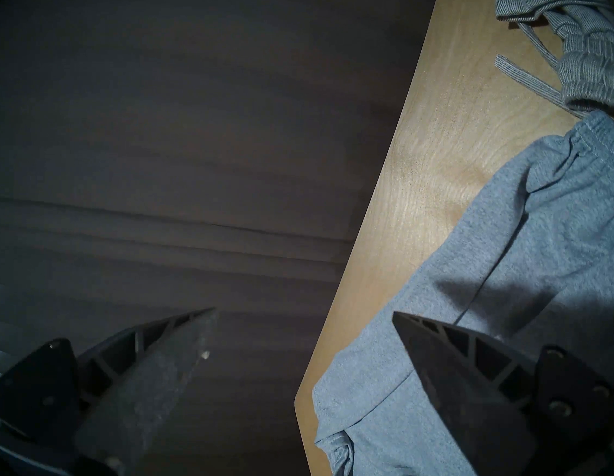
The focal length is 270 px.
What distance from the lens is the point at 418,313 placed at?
0.639ft

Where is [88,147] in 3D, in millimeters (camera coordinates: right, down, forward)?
(-599, -249, 632)

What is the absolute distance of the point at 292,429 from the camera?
155.1cm

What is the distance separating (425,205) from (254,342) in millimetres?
1039

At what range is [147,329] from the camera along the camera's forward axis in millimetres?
78

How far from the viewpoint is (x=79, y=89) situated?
55.6 centimetres

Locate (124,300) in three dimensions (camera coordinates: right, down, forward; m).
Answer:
(-0.640, 0.218, 0.861)

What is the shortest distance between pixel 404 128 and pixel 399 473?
32.2 centimetres

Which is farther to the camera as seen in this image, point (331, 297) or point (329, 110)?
point (331, 297)

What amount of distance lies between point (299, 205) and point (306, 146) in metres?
0.185

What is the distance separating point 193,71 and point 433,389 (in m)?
0.788

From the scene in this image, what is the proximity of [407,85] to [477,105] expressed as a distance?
0.711 m

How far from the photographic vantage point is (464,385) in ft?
0.215

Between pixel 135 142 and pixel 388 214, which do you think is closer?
pixel 388 214

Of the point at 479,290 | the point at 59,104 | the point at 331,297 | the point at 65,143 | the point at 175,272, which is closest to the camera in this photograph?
the point at 479,290

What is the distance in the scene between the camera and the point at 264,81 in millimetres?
672

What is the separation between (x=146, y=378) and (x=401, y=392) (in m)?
0.207

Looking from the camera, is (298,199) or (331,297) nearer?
(298,199)

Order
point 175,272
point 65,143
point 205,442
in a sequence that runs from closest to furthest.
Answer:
point 65,143, point 175,272, point 205,442

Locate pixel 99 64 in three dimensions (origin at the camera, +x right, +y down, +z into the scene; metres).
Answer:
(-0.520, -0.436, 0.544)

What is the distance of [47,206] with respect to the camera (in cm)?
66.6

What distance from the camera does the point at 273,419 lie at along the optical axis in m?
1.438

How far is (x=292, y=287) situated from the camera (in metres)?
1.001
